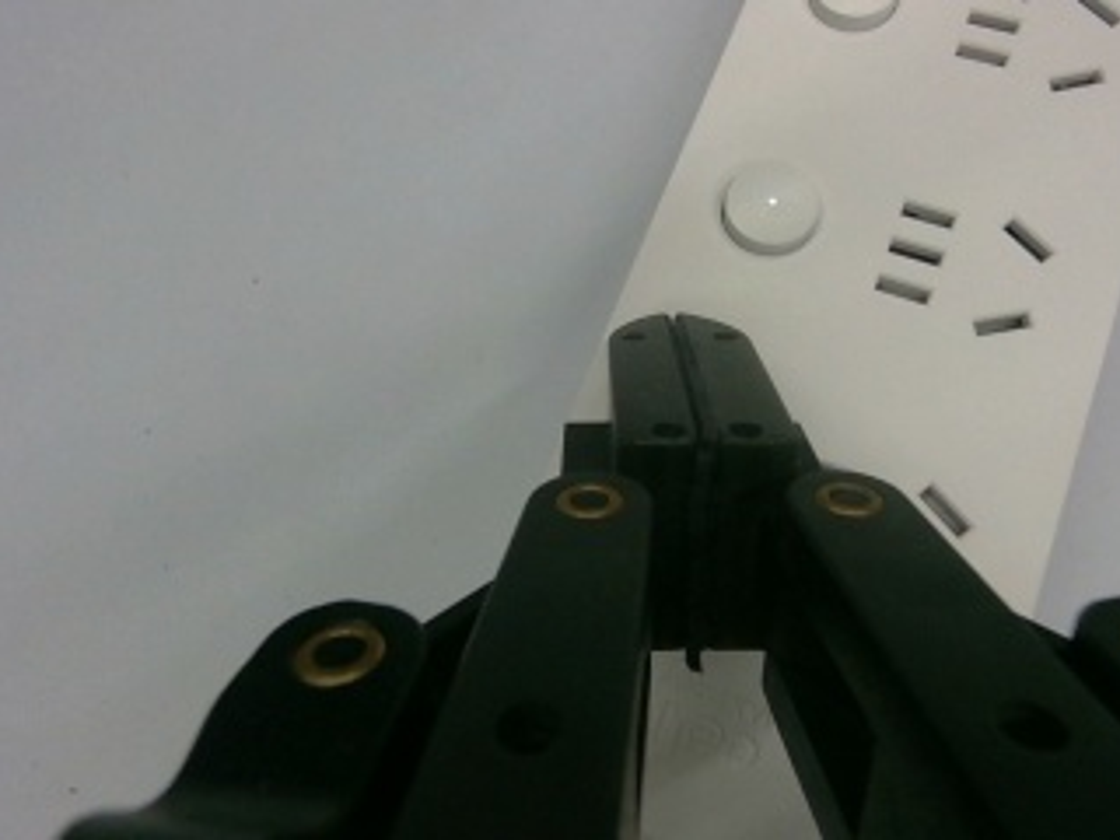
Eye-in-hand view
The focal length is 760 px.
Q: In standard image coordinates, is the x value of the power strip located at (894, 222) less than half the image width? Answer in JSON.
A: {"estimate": "no"}
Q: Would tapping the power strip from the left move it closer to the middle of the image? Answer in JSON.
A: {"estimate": "no"}
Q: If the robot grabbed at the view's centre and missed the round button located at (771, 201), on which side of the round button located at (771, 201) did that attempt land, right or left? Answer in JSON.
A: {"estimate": "left"}
